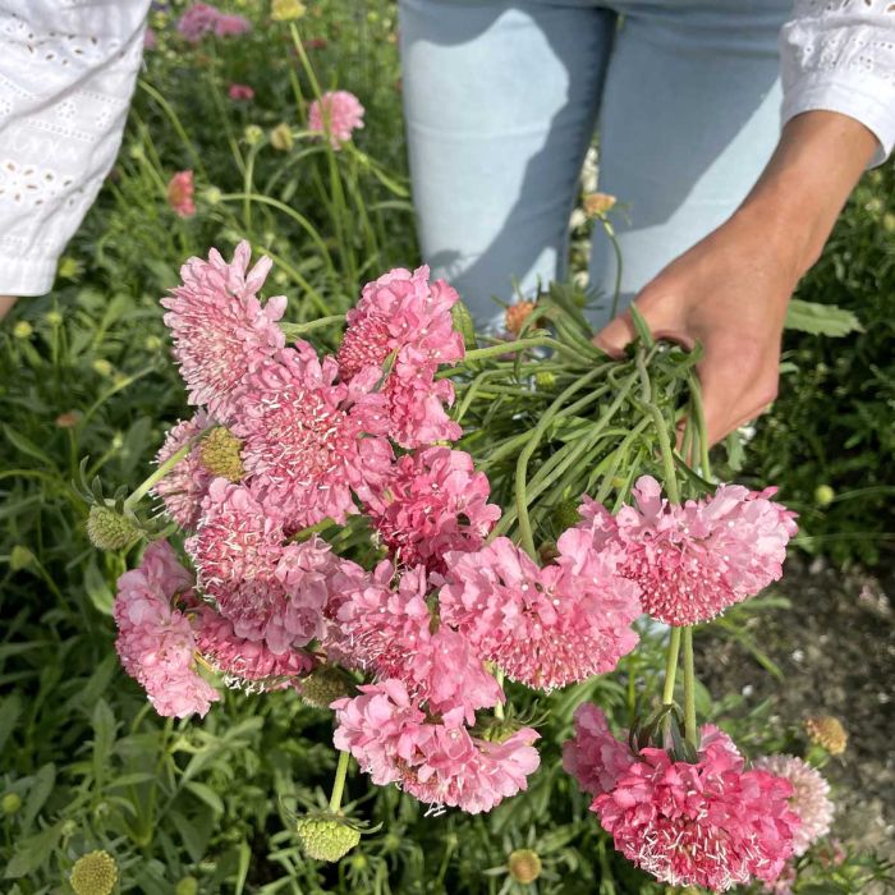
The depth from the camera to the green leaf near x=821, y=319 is 28 inches.
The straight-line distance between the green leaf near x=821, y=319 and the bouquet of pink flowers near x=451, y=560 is 13 inches.
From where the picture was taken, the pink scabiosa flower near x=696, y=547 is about 18 inches away.
